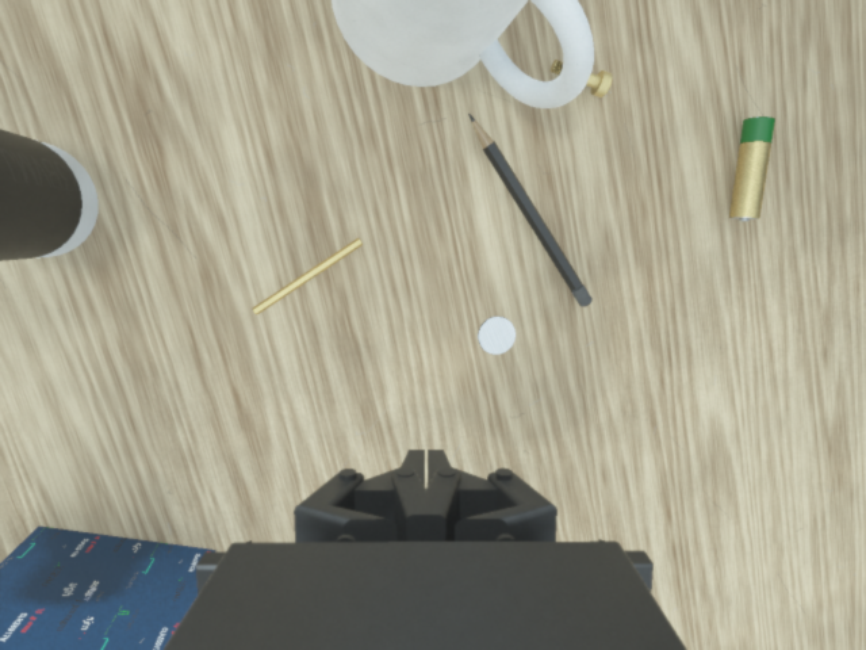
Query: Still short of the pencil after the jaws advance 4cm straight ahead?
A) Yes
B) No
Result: A) Yes
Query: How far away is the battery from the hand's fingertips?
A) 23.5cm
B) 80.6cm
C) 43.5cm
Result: A) 23.5cm
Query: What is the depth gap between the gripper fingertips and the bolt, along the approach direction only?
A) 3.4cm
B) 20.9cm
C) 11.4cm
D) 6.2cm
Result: C) 11.4cm
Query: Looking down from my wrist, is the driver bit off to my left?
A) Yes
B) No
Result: A) Yes
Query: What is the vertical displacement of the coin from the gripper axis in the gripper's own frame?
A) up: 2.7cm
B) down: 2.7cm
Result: A) up: 2.7cm
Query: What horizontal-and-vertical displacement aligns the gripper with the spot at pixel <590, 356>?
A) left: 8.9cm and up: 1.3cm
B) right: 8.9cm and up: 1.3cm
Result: B) right: 8.9cm and up: 1.3cm
